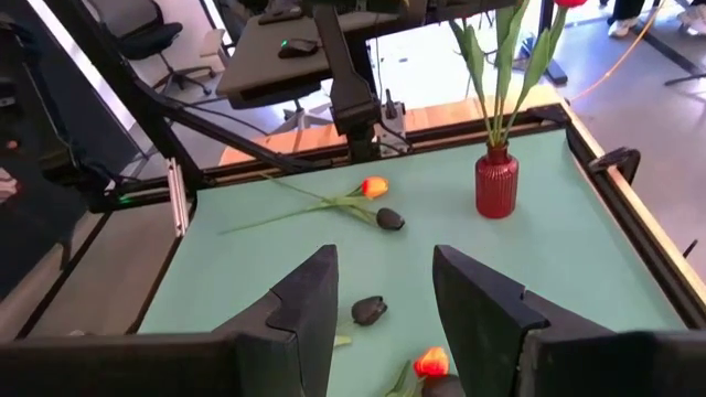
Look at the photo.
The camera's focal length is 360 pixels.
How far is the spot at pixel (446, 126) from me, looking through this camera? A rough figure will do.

72 centimeters

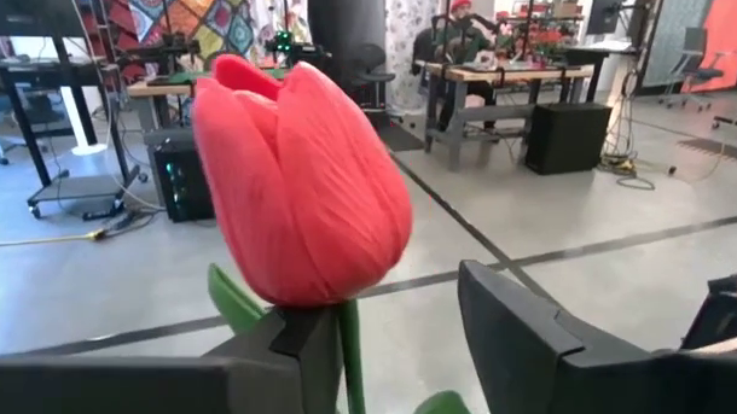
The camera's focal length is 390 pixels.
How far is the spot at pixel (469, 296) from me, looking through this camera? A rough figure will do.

9 centimeters

